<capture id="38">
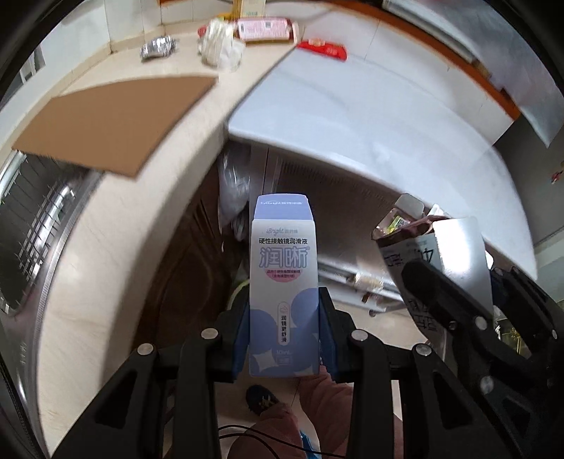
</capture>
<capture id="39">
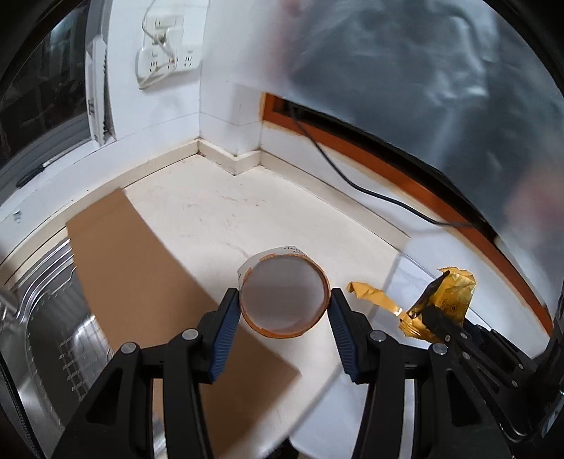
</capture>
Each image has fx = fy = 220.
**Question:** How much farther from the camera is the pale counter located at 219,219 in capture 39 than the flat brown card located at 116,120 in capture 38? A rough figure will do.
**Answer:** 22 cm.

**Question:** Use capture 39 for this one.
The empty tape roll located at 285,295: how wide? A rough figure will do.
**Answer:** 5 cm.

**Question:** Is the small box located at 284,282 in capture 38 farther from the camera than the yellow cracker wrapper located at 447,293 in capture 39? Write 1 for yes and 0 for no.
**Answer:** 0

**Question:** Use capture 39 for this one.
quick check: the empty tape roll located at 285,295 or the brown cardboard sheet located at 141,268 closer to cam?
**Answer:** The empty tape roll.

